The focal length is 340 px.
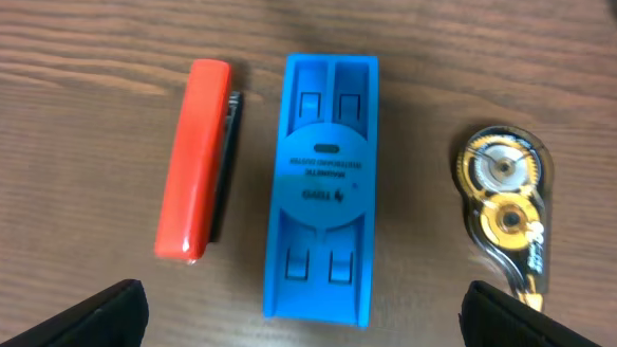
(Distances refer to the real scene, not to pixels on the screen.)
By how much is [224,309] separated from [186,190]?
0.07 m

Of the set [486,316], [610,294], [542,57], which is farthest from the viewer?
[542,57]

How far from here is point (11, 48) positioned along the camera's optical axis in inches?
9.07

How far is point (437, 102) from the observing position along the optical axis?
206 millimetres

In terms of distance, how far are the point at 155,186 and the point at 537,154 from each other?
0.696 ft

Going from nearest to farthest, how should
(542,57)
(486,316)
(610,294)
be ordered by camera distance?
(486,316)
(610,294)
(542,57)

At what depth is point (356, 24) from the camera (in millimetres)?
222

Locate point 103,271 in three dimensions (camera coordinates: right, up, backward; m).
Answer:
(-0.116, -0.055, -0.189)

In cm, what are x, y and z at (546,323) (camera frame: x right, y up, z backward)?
(4.9, -3.1, -7.0)

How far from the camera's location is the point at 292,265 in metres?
0.18

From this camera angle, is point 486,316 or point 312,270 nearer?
point 486,316

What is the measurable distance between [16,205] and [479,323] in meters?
0.25

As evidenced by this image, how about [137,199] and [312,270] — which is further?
[137,199]

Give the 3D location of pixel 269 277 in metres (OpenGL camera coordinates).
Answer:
(-0.019, -0.050, -0.163)

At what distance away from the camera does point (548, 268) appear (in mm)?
180

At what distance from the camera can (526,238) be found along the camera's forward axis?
171mm

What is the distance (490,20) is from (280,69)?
5.35 inches

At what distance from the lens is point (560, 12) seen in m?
0.22

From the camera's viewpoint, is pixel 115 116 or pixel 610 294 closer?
pixel 610 294

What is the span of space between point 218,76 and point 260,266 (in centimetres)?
10.2

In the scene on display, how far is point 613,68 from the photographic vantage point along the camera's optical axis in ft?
0.68

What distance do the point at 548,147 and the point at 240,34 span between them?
0.20m

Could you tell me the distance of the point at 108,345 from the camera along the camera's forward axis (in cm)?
7.9
